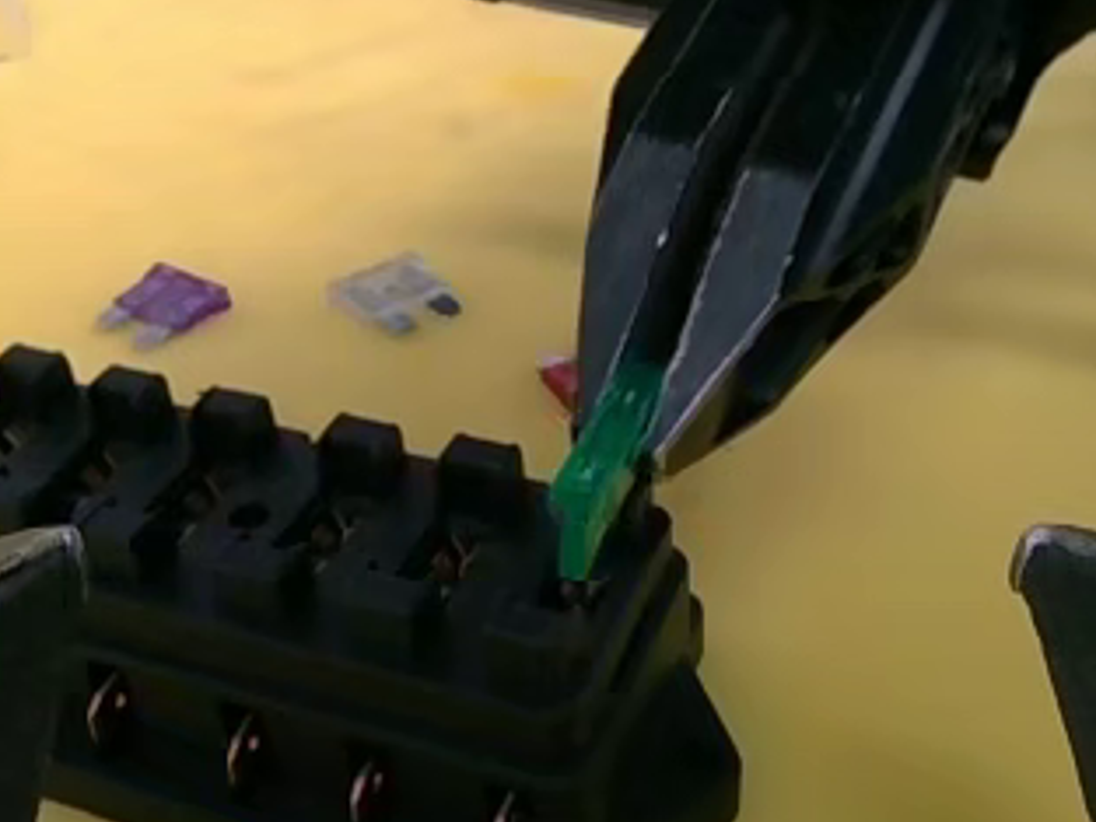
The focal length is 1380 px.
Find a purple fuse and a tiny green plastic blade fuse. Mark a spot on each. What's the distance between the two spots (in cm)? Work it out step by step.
Purple fuse: at (169, 302), depth ≈ 24.2 cm
Tiny green plastic blade fuse: at (590, 484), depth ≈ 12.8 cm
Gap across the image ≈ 6.7 cm
Depth gap = 24.2 - 12.8 = 11.4 cm
Straight-line distance = sqrt(gap across the image^2 + depth gap^2) = sqrt(6.7^2 + 11.4^2) = 13.2 cm
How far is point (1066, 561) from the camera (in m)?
0.09
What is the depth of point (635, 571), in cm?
13.6
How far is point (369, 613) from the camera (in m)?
0.13
